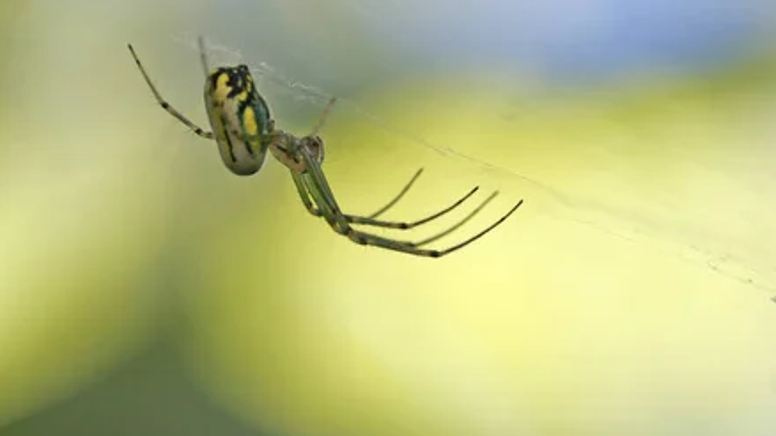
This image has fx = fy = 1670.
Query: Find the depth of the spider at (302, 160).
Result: 2.8 in
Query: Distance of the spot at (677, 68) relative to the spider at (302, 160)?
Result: 0.8 in
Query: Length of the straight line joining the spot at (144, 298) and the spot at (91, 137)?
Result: 0.4 in
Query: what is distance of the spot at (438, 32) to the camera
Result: 3.3 in
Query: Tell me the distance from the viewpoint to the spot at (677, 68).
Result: 3.2 in
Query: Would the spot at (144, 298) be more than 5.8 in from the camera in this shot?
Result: no
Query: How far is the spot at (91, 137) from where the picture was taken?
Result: 3.2 in
